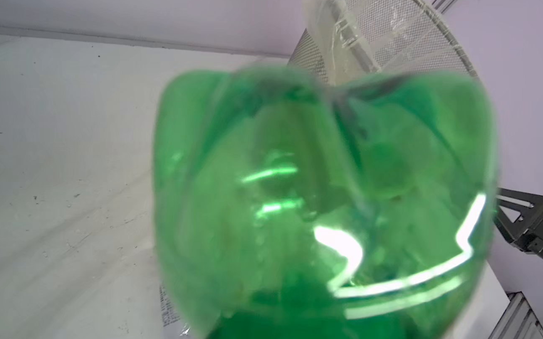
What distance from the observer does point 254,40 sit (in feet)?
2.042

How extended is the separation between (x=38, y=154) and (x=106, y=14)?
23.2cm

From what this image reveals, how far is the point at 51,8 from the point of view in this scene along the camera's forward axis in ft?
1.479

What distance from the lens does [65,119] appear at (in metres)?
0.407

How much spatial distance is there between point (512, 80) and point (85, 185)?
0.871 m

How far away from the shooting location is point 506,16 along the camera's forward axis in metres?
0.605

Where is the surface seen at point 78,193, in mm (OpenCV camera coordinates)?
(-222, 27, 374)

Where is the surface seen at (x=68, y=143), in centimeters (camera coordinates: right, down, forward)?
(-24.5, -3.0, 39.5)

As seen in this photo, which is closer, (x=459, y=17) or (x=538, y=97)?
(x=538, y=97)

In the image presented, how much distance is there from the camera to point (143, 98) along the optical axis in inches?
18.31

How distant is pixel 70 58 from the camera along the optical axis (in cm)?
44.7

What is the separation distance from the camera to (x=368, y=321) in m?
0.061

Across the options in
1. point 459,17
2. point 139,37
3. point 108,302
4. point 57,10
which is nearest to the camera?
point 108,302

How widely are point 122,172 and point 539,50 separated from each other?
855mm

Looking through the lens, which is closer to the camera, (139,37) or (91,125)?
(91,125)

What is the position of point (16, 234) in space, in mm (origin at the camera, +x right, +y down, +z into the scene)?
(-257, 63, 335)

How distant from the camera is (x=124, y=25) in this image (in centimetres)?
50.5

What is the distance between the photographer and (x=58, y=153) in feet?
1.265

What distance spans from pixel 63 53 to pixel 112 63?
5.6 centimetres

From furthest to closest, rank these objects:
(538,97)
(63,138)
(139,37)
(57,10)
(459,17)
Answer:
(459,17) > (538,97) > (139,37) > (57,10) > (63,138)

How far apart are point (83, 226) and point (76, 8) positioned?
30.5 centimetres

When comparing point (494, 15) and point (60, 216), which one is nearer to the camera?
point (60, 216)

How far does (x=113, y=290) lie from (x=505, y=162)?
84.5cm
